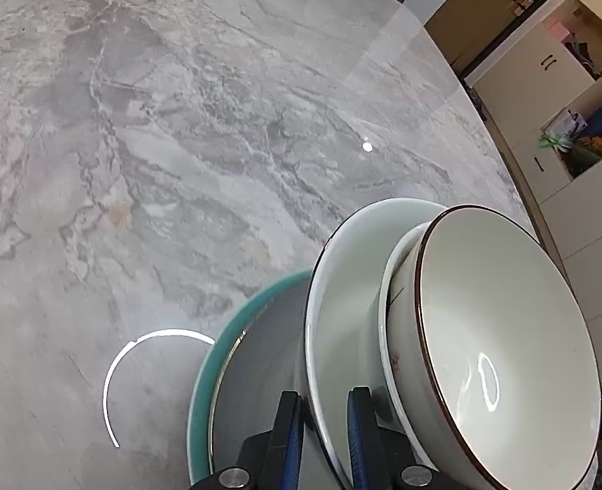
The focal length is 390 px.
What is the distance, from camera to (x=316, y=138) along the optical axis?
13.61 inches

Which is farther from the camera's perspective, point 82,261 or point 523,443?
point 82,261

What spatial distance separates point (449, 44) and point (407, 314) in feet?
11.574

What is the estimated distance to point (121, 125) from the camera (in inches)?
10.31

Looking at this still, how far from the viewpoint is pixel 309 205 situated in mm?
297

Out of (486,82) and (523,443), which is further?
(486,82)

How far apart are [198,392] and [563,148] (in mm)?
2999

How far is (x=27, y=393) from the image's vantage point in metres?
0.149

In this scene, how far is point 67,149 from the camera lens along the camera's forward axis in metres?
0.231

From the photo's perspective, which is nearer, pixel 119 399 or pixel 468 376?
pixel 468 376

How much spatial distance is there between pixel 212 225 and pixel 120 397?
0.404 feet

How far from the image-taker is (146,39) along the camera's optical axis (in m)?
0.328

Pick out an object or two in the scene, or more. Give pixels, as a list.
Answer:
- white plate (340, 302)

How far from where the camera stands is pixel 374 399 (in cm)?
10.3

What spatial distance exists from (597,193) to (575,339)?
257.5cm

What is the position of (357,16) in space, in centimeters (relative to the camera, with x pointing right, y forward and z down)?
(9.2, 60.9, -41.5)

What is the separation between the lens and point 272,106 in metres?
0.346

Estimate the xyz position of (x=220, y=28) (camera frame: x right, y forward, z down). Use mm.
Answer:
(-94, 391, -251)
